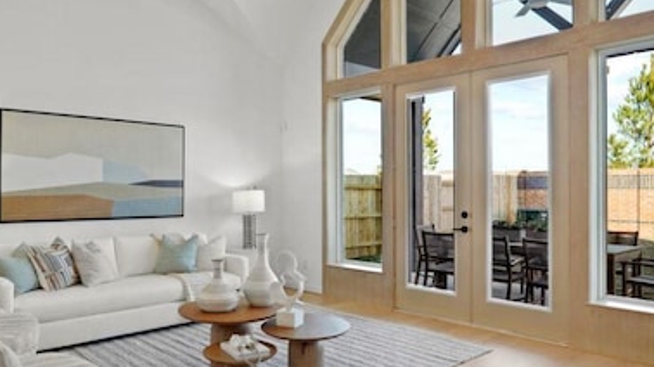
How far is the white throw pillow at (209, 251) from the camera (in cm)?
520.7
